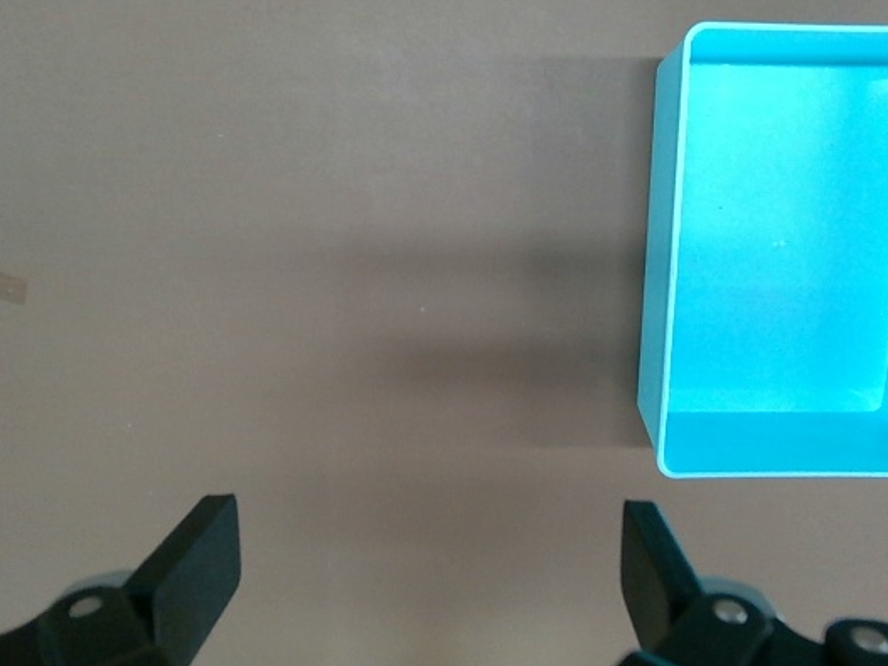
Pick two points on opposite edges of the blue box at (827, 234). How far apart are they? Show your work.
Physical span ≈ 31.9 cm
Endpoints: (824, 474), (830, 28)
Span in the image = √((830 − 824)² + (474 − 28)²) = 446 px
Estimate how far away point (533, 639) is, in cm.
61.7
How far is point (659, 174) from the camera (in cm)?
49.9
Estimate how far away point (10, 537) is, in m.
0.595
